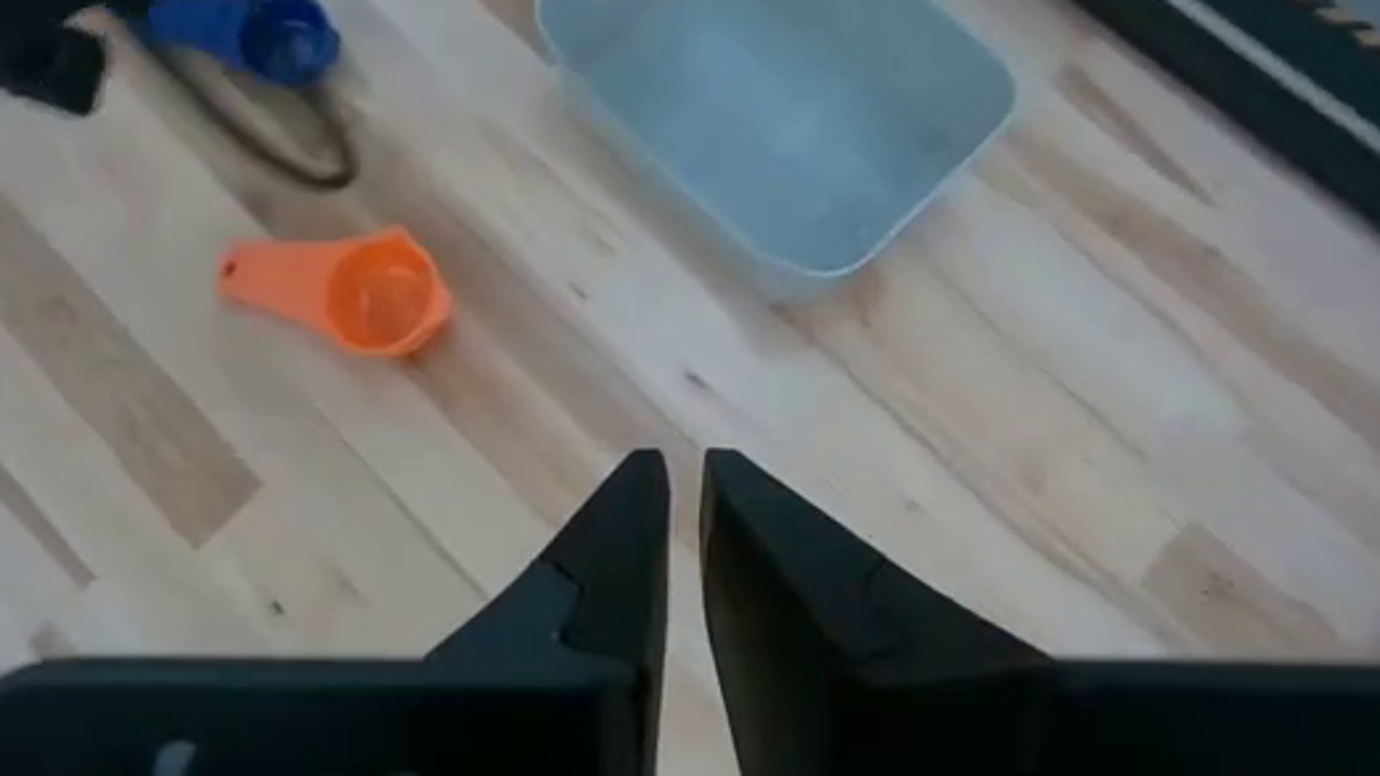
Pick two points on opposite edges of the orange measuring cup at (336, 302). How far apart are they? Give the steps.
True size ≈ 5.3 cm
Edge pixels: (331, 242), (341, 345)
Size in the image = √((341 - 331)² + (345 - 242)²) = 103 px
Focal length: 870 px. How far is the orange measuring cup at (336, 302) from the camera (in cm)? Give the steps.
Distance = focal length × true size / size in the image = 870 × 5.3 / 103 = 44.8 cm
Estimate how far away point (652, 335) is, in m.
0.441
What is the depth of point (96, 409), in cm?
44.5
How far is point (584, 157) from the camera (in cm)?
46.7
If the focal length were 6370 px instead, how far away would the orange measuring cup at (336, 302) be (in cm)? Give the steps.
Distance = focal length × true size / size in the image = 6370 × 5.3 / 103 = 327.8 cm
